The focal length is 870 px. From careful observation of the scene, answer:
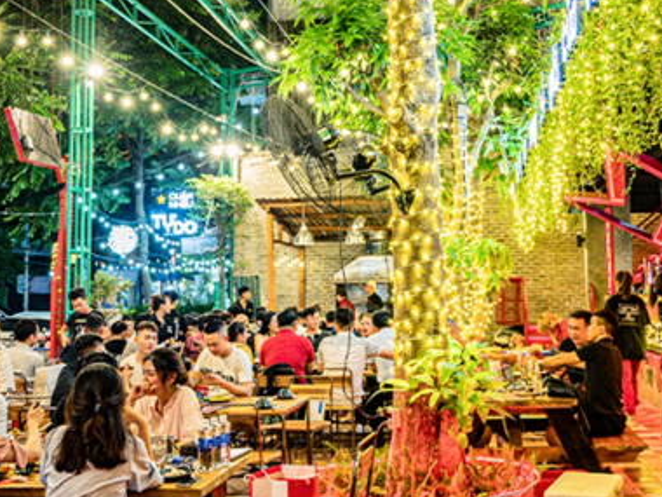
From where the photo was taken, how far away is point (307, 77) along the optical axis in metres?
8.24

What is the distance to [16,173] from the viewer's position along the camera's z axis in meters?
20.0

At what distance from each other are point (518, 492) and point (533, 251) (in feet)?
46.1

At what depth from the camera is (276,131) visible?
24.3 ft

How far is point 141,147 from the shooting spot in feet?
86.3

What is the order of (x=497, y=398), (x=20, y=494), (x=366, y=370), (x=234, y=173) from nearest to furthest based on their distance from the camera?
1. (x=20, y=494)
2. (x=497, y=398)
3. (x=366, y=370)
4. (x=234, y=173)

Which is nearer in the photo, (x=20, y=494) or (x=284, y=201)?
(x=20, y=494)

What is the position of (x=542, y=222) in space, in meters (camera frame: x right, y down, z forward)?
(2.98, -0.37, 12.43)

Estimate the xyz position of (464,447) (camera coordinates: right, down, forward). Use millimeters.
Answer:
(727, 1086, 4868)

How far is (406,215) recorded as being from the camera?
4980 millimetres

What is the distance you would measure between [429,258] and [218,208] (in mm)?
14285

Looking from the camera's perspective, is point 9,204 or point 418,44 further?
point 9,204

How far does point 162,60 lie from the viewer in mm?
22163

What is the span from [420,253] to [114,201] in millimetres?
23689

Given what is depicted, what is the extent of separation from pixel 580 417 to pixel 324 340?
281 centimetres

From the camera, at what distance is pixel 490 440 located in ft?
25.3

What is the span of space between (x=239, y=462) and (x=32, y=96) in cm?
1277

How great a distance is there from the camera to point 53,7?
19.0m

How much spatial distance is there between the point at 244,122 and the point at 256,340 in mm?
15144

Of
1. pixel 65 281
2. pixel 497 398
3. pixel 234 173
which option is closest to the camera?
pixel 497 398

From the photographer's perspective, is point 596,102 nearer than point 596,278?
Yes

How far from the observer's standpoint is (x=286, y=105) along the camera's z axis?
288 inches

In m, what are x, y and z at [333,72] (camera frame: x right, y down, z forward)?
(0.02, -1.75, 8.59)
